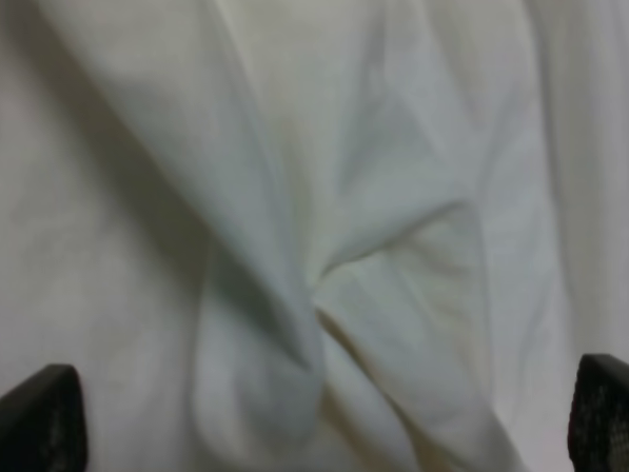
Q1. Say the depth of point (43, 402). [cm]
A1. 9.9 centimetres

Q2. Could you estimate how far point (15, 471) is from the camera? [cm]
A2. 9.1 centimetres

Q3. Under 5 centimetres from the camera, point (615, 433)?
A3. no

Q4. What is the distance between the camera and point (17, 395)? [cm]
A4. 10.0 centimetres

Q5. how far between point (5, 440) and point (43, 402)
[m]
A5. 0.011 metres

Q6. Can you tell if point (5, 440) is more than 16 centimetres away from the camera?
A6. no

